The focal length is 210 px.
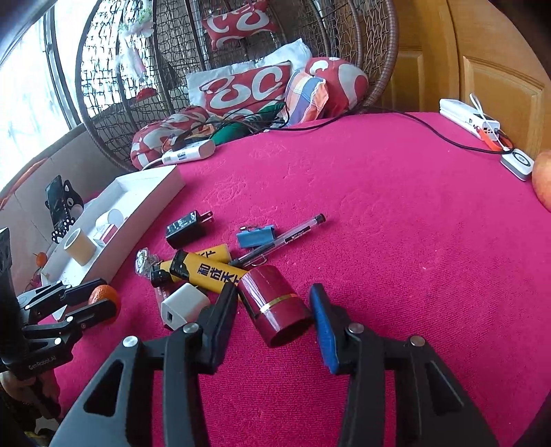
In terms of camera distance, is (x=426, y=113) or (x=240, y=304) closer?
(x=240, y=304)

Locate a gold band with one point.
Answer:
(274, 301)

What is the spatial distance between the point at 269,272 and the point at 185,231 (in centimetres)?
13.9

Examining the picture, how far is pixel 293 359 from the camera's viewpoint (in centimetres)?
11.9

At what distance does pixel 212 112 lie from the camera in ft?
2.36

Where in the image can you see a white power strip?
[468,119]

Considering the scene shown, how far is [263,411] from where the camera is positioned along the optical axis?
97 mm

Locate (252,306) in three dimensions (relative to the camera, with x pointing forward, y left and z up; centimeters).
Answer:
(10.6, 1.1, -3.9)

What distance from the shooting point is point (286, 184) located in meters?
0.26

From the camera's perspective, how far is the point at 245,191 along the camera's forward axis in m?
0.27

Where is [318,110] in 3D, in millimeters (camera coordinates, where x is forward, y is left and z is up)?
(381, -94, 253)

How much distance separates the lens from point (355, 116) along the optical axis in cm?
36.9

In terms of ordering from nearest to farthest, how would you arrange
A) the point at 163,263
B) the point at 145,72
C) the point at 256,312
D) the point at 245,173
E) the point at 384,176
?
the point at 256,312, the point at 163,263, the point at 384,176, the point at 245,173, the point at 145,72

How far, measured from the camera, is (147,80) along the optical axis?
0.63 meters

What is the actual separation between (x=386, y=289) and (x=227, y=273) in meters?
0.12

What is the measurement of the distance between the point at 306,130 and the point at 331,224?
0.840 ft

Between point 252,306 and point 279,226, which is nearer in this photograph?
point 252,306

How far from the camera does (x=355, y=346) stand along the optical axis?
0.228 feet

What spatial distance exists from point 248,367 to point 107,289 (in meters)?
0.15
